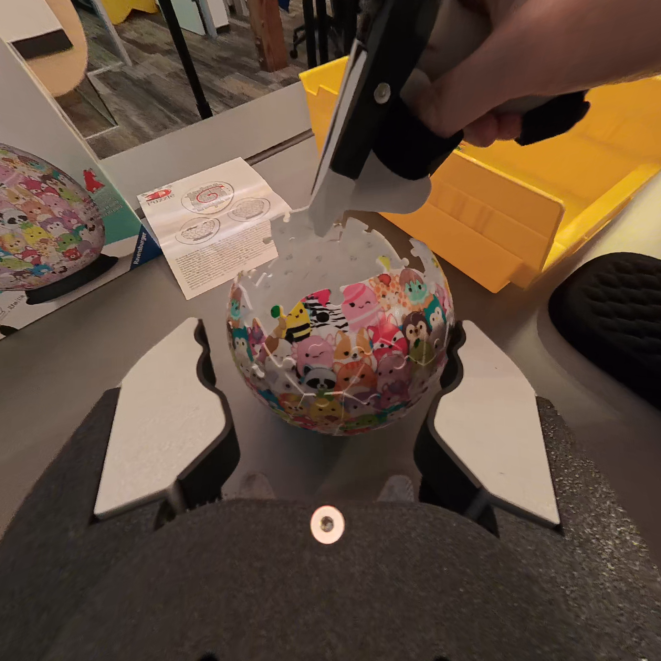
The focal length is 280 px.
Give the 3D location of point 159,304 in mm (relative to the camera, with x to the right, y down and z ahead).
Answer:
(-166, -25, 270)

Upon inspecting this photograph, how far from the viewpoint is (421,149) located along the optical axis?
0.393ft

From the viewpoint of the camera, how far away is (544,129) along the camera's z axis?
0.443 ft

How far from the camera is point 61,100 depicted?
7.305ft

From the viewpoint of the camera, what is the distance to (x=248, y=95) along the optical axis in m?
2.178

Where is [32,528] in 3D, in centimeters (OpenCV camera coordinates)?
(-5.5, 3.7, 5.1)

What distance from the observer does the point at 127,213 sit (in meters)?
0.260

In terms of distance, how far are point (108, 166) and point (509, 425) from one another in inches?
22.16

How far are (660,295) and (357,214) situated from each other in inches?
10.94

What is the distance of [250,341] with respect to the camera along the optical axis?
0.121 metres

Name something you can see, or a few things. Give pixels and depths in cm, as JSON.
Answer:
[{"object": "instruction leaflet", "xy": [214, 225], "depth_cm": 32.1}, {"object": "yellow bin", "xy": [501, 214], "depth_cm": 19.9}, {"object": "puzzle ball", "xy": [343, 357], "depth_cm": 10.8}, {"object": "puzzle box", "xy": [46, 229], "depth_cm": 22.9}]

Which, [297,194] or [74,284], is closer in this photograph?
[74,284]

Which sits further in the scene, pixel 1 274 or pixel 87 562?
pixel 1 274

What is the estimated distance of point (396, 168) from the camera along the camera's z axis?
13.1 cm

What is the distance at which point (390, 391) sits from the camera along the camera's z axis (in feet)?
0.386

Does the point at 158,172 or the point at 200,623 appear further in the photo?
the point at 158,172

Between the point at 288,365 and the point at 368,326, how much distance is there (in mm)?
36
